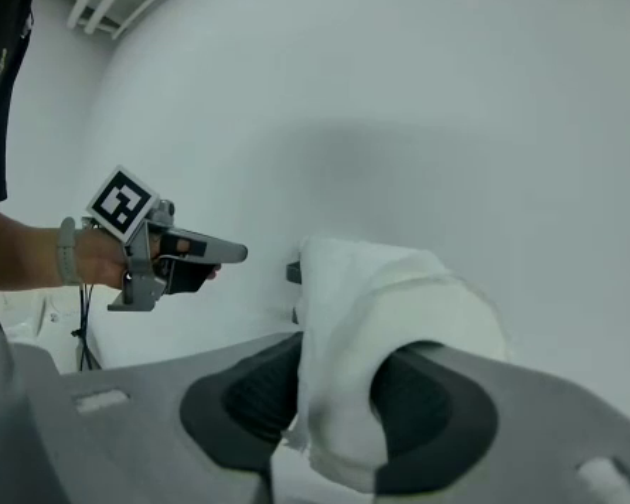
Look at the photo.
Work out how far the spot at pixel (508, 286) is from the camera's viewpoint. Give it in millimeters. About 279 mm.
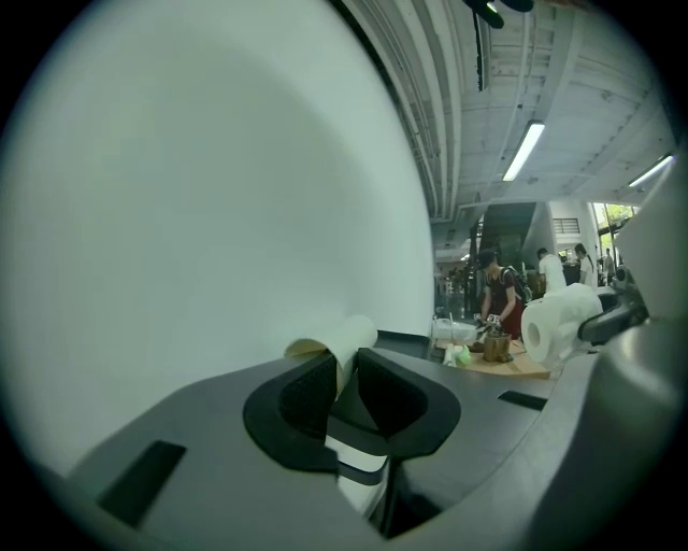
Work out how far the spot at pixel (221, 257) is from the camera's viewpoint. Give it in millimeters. About 87 mm.
